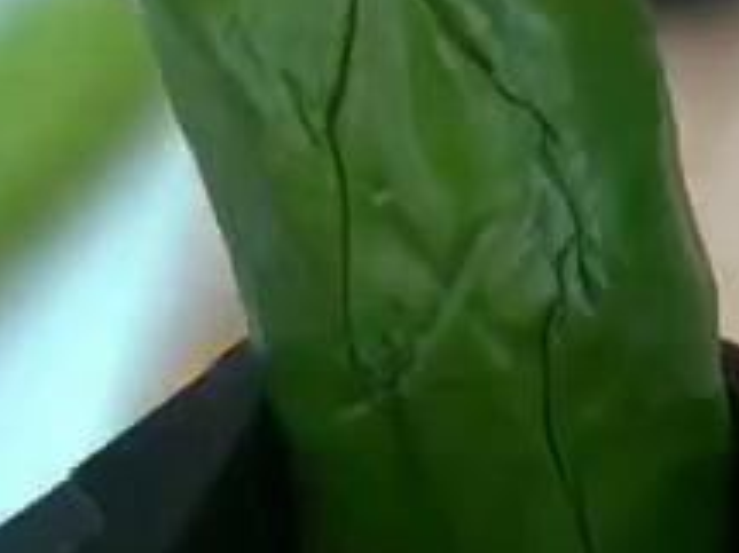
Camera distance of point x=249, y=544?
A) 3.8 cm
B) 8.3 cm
B

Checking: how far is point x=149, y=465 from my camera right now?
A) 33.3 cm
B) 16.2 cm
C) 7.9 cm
C

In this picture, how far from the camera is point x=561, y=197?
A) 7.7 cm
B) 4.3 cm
A

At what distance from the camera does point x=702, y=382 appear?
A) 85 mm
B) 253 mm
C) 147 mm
A

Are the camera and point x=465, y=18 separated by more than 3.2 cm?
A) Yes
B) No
A

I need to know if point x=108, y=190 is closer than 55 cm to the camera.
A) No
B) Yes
B

